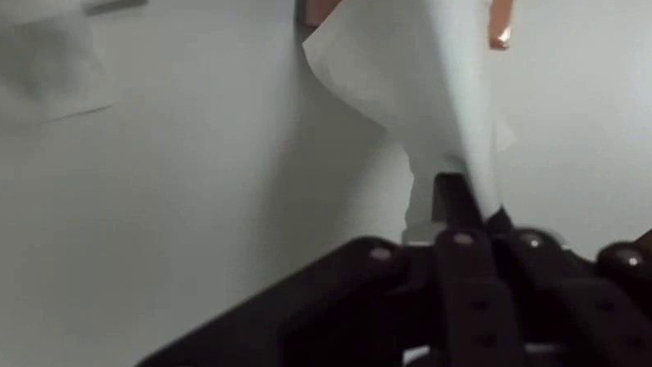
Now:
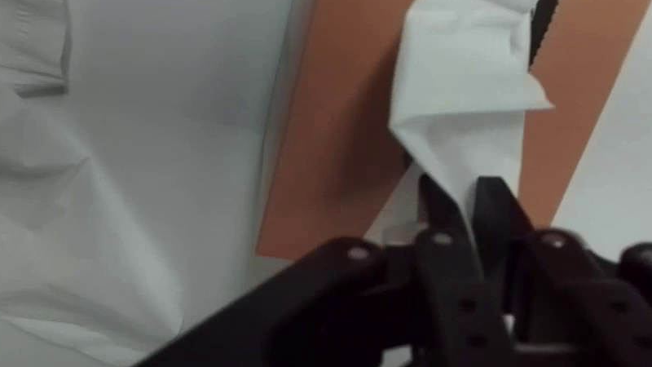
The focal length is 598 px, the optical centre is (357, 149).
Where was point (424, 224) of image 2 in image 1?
on the gripper
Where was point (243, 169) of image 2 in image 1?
[279, 54]
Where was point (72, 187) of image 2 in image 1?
[152, 83]
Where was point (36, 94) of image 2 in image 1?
[125, 4]
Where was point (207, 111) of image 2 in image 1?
[250, 8]
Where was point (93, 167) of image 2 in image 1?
[167, 64]
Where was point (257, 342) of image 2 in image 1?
on the gripper
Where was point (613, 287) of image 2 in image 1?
on the gripper
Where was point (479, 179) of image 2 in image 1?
moved
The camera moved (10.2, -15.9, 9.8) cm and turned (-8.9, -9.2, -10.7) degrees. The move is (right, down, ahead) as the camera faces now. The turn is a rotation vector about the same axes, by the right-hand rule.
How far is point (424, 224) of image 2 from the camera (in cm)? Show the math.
Match in image 1: it moves with the camera, so can't triangulate
Estimated depth ~ 14.8 cm
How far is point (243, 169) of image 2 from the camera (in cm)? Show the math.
Match in image 1: (279, 54)
Lens distortion: small
With the camera's turn undone = (279, 54) rotated by (8.9, 9.2, 10.7) degrees = (402, -48)
Disparity in y = -48 - 169 = -217 px
Pixels from centre = -48 - 149 = -197 px
Depth = (focal length * move down - pixels from centre * move ahead) / disparity = (598 * (-15.9) - (-197) * 9.8) / (-217) = (-9508.2 - (-1930.6)) / (-217) = -7577.6 / (-217) = 34.9 cm
